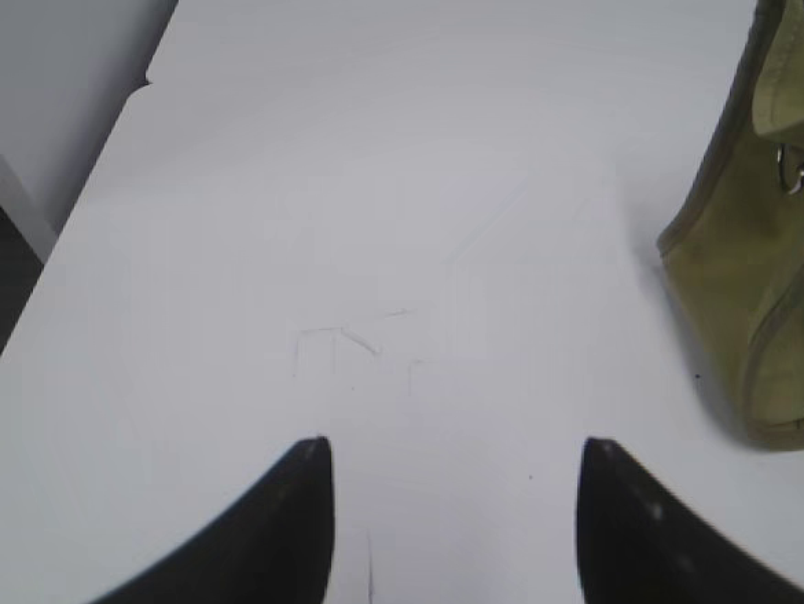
> Looking at the image, is the bag at [784, 263] situated on the gripper's left or right?
a) right b) left
a
> Along the approach axis only, how far from the fingertips to the bag at [784, 263]?
a) 10.9 cm b) 21.2 cm
b
